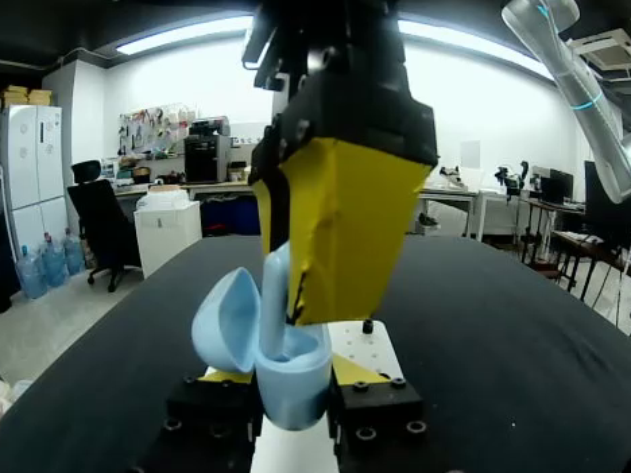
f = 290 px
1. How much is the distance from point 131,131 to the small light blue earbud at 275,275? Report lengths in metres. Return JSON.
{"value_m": 3.817}
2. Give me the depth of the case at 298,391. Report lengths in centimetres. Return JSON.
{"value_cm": 7.3}
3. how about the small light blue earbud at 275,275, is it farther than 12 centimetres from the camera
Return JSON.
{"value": false}
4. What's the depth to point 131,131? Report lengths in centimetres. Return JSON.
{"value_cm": 283.1}
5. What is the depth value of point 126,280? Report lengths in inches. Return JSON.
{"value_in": 83.4}
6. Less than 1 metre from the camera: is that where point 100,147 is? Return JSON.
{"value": false}
